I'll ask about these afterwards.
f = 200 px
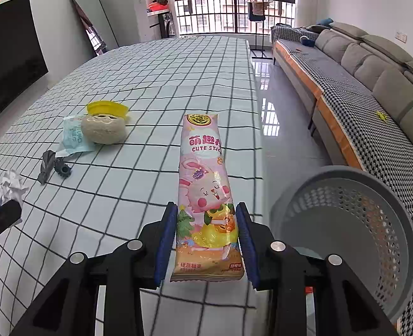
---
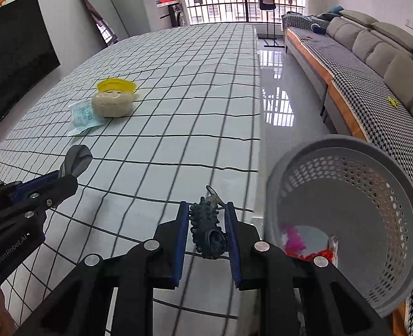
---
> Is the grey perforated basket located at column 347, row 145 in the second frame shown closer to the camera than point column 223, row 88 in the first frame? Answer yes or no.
yes
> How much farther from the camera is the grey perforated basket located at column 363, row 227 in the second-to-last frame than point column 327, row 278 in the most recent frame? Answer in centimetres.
20.6 cm
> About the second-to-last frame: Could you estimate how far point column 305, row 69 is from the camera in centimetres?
125.2 cm
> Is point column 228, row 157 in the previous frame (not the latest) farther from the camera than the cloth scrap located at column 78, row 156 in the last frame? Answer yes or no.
yes
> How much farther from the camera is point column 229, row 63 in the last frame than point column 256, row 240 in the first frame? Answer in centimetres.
30.3 cm
